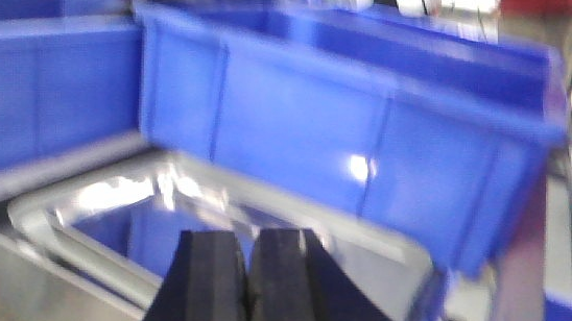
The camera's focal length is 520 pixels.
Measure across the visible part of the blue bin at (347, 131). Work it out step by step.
Actual size ~ 43.5 cm
Opposite edges: (143, 93), (540, 167)
Size in the image = sqrt((540 - 143)**2 + (167 - 93)**2) = 404 px
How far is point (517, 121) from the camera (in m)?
0.445
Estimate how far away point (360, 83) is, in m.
0.499
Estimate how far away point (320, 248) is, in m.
0.108
